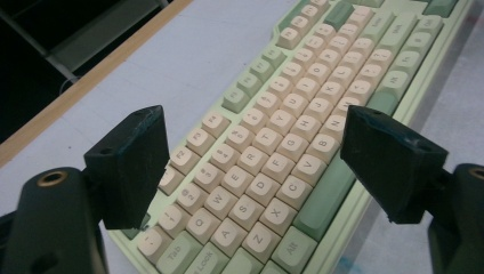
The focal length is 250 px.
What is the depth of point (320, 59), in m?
0.213
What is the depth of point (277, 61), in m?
0.225
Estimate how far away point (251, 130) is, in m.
0.192
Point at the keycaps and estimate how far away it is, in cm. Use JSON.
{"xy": [268, 171], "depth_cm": 17.0}
